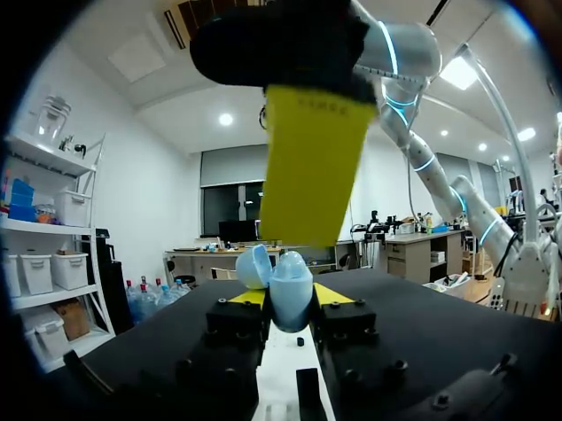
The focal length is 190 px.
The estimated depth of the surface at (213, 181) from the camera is 3.15 m.
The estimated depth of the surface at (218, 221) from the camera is 3.13 m.
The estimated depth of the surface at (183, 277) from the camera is 2.08 m.
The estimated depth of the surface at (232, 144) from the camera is 3.03 m.
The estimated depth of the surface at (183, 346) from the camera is 0.21 m.
